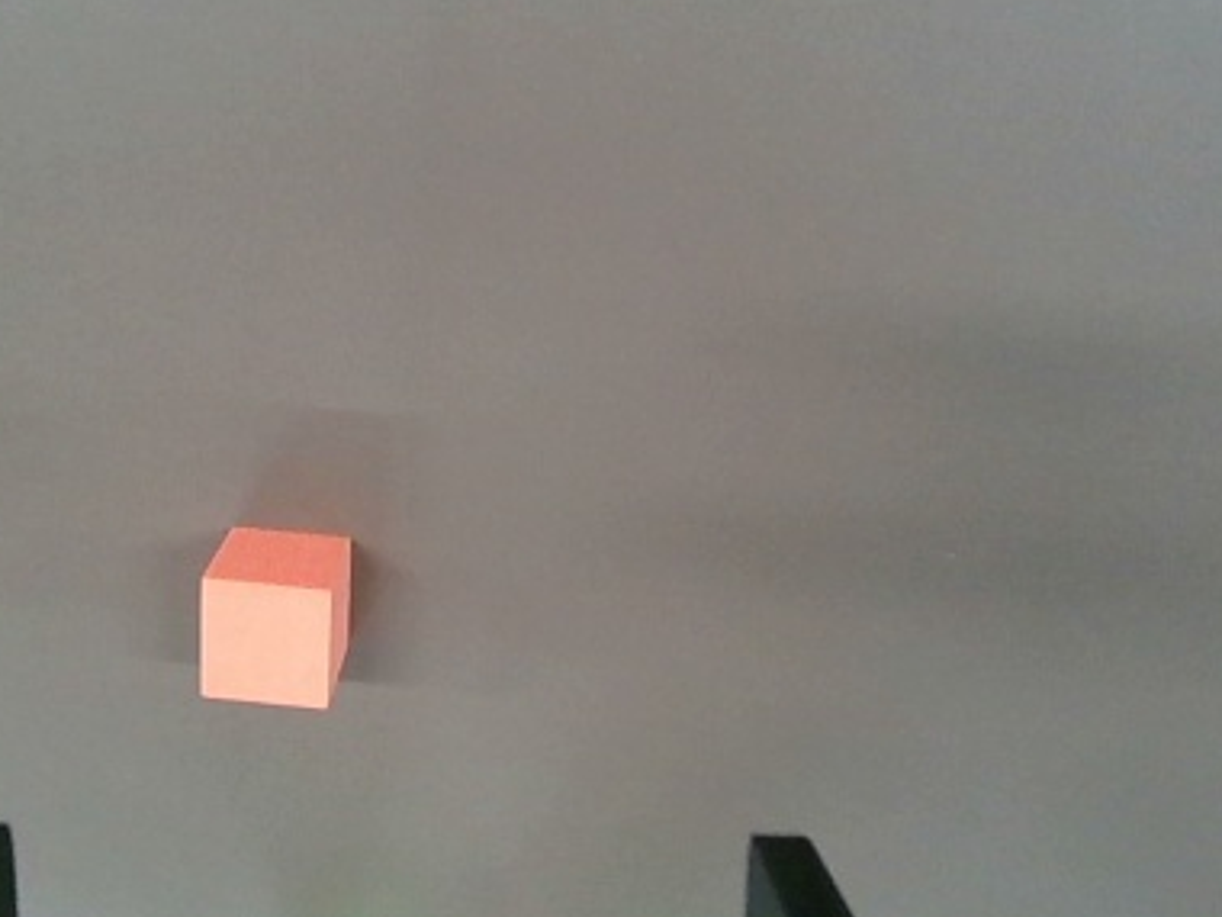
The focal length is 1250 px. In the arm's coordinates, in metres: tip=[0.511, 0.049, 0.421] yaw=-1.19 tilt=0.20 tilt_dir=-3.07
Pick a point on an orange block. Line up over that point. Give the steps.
Orange block: at (278, 590)
Going straight down, the gripper lands at: (496, 250)
Offset right in the image ≈ -0.099 m
Offset up in the image ≈ -0.145 m
Image right, in the arm's axes = (cos(yaw), sin(yaw)) = (cos(-1.19), sin(-1.19)) = (0.372, -0.928)
Image up, in the arm's axes = (-sin(yaw), cos(yaw)) = (0.928, 0.372)
Move = offset right × image right + offset up × image up = -0.099 × (0.372, -0.928) + (-0.145) × (0.928, 0.372) = (-0.171, 0.038) m
Goal = tip + move = (0.511, 0.049) + (-0.171, 0.038) = (0.340, 0.087) m
Length of the move = √((-0.171)² + 0.038²) = 0.175 m
Already lined up (within 0.02 m)? 0.175 ≥ 0.02, so no
